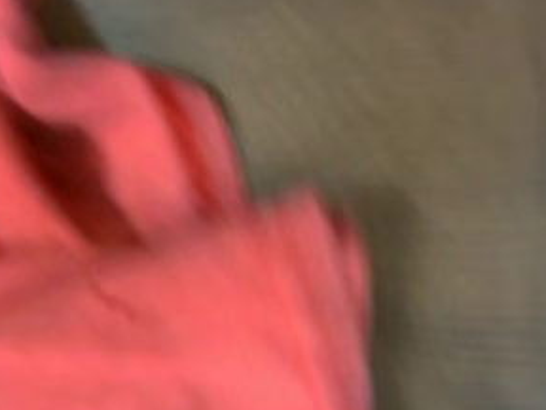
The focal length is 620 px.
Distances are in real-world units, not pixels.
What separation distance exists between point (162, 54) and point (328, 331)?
85 mm

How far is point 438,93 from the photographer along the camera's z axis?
0.509ft

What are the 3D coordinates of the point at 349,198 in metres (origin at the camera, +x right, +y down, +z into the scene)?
(0.019, -0.001, 0.159)

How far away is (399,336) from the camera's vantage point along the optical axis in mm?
158

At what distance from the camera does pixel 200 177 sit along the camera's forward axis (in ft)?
0.540

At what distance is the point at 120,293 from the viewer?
0.543 ft

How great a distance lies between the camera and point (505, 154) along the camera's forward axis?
153mm

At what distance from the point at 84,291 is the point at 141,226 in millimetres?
24

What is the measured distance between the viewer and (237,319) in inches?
6.25

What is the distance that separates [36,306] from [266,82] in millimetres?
90

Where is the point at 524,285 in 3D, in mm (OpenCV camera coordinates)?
(60, 20, 153)

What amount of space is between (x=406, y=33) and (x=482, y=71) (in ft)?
0.066

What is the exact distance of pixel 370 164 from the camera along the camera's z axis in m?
0.158

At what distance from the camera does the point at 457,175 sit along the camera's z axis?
155 mm

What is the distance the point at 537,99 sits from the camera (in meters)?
0.152

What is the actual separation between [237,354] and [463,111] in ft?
0.270

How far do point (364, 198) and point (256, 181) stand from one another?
0.092ft

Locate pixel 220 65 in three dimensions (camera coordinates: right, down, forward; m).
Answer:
(-0.014, -0.036, 0.163)
